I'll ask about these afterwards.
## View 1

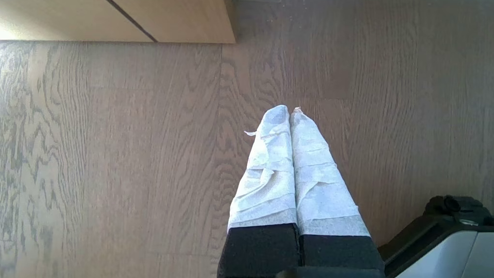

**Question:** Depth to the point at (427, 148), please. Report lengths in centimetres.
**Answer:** Approx. 62.9 centimetres.

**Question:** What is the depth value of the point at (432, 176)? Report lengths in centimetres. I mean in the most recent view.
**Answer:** Approx. 62.9 centimetres.

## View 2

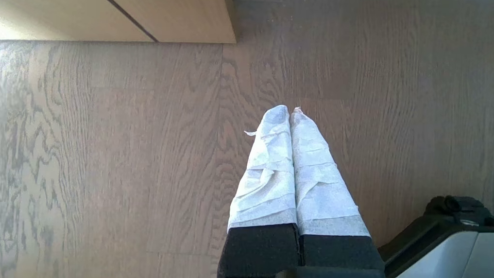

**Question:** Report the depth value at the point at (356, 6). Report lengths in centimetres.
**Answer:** Approx. 63.0 centimetres.

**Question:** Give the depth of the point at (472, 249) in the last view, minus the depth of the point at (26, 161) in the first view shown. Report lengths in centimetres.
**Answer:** -29.6 centimetres.

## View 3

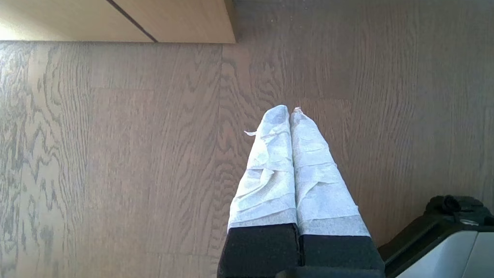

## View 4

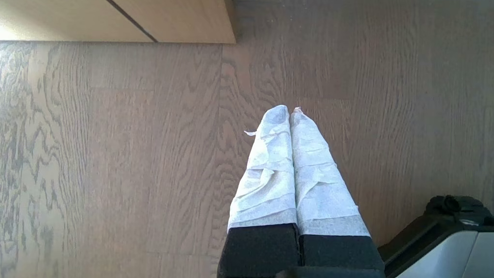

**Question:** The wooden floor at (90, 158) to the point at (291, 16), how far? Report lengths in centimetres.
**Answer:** Approx. 50.5 centimetres.

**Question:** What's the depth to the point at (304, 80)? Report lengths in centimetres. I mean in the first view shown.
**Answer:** Approx. 63.9 centimetres.

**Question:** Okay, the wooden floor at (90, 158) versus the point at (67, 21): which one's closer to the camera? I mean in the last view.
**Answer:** The point at (67, 21).

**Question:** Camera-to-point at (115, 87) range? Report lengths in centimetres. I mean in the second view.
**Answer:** Approx. 65.0 centimetres.

